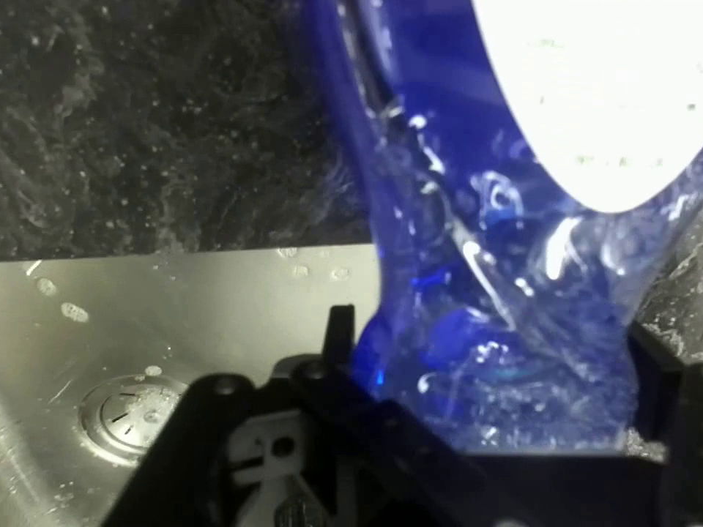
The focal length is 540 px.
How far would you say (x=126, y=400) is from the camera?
43.5cm

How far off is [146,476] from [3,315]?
337mm

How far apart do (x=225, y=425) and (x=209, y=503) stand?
0.018 meters

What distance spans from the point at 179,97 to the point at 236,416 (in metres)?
0.112

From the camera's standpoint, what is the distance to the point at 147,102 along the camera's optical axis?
174 millimetres

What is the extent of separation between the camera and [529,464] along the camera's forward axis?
0.093 meters

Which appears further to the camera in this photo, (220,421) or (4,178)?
(4,178)

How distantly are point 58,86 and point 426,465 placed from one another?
15.8cm

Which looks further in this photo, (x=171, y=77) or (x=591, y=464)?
(x=171, y=77)

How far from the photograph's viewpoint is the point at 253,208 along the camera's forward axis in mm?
196

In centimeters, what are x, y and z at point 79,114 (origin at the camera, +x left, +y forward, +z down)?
(8.5, 17.5, -4.7)

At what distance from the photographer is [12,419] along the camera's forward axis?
44.0 centimetres

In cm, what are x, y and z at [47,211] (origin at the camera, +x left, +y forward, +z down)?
(10.5, 19.3, -1.8)

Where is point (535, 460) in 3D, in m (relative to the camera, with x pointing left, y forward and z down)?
(-0.033, 0.093, 0.035)

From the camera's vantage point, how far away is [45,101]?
172 millimetres

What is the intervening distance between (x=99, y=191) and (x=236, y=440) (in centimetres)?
12.2

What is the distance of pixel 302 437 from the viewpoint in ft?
0.380

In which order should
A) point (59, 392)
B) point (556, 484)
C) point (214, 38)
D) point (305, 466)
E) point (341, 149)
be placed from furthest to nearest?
point (59, 392) → point (341, 149) → point (214, 38) → point (305, 466) → point (556, 484)

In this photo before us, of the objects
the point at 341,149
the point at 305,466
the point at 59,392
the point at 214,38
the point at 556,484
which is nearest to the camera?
the point at 556,484

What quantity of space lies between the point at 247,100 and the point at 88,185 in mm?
63

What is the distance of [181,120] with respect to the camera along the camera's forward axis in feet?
0.582

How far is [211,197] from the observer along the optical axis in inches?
7.61

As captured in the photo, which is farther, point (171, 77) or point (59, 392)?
point (59, 392)
